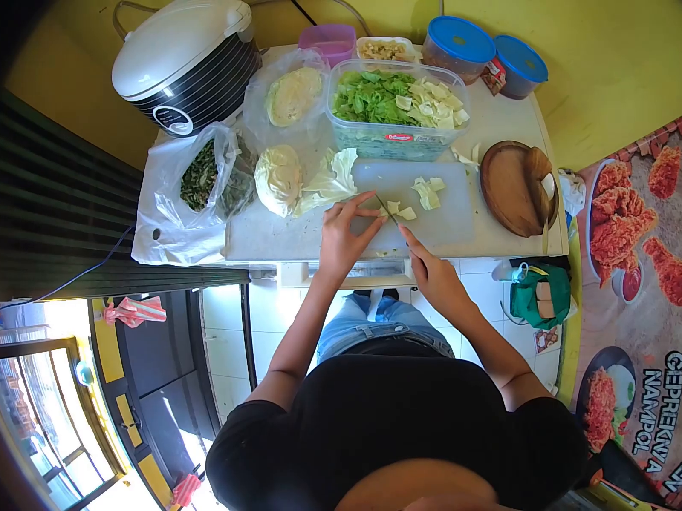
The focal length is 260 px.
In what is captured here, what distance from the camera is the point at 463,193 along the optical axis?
0.420m

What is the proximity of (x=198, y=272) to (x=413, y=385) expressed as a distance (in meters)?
0.893

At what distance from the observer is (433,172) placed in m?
0.422

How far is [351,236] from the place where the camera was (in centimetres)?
38.0

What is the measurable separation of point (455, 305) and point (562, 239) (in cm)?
33.4

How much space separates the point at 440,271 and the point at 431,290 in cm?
2.9

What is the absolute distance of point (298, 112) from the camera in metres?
0.418

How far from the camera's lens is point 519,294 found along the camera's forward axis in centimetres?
116.9

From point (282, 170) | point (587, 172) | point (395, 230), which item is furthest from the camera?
point (587, 172)

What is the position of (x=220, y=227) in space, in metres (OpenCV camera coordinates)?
(-0.214, -0.049, 0.428)

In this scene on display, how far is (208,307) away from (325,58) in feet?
4.562

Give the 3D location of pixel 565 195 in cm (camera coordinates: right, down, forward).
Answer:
(123.5, -33.7, 103.2)

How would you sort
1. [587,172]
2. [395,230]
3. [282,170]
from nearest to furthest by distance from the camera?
[282,170] → [395,230] → [587,172]

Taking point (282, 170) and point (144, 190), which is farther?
point (144, 190)

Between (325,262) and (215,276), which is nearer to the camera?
(325,262)

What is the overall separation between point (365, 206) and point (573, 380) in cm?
178.0

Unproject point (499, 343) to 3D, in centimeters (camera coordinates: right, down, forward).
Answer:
(24.5, 14.0, 33.8)

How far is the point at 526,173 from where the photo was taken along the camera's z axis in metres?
0.398

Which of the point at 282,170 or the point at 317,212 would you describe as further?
the point at 317,212

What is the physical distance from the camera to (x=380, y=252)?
42.5cm

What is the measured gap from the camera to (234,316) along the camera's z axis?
1.337 metres

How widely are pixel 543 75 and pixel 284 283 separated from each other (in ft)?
2.340

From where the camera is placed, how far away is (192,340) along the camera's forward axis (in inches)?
47.35
